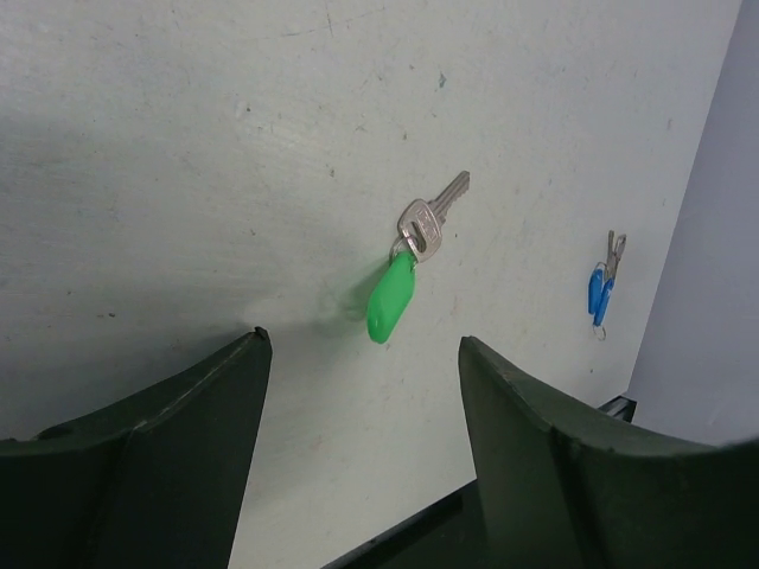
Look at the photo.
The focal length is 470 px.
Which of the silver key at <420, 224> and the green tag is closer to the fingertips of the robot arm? the green tag
